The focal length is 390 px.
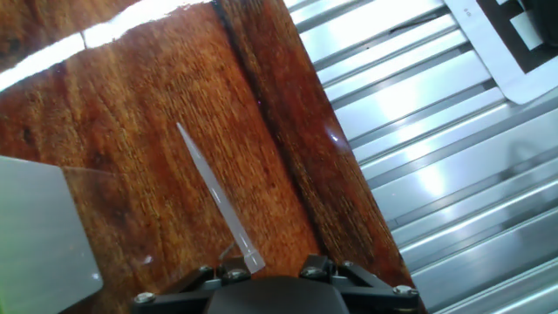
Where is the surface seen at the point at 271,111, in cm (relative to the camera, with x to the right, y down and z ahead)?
(-0.9, -3.8, 35.3)

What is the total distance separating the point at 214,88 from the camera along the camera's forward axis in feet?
1.171

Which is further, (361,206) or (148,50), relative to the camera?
(148,50)

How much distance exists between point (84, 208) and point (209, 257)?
12.0cm

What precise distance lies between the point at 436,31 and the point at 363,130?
11.2 cm

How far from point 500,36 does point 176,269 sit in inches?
13.81

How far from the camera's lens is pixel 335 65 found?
357 mm

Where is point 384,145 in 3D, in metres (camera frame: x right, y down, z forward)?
(0.091, -0.007, 0.348)

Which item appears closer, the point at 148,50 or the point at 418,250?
the point at 418,250

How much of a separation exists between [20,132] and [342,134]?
29.1 cm

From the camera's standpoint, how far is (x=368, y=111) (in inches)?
13.86

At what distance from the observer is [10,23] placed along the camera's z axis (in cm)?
37.1

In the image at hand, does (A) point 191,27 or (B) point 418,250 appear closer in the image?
(B) point 418,250

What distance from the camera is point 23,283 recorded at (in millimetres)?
245

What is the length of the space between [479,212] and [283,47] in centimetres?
22.4

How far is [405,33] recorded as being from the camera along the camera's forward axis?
35.8cm

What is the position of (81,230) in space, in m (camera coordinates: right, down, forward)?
(-0.174, 0.067, 0.343)

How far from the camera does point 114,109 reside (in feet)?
1.176

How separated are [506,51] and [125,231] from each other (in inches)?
14.58

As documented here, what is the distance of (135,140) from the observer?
1.163 feet

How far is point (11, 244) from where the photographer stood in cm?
25.1
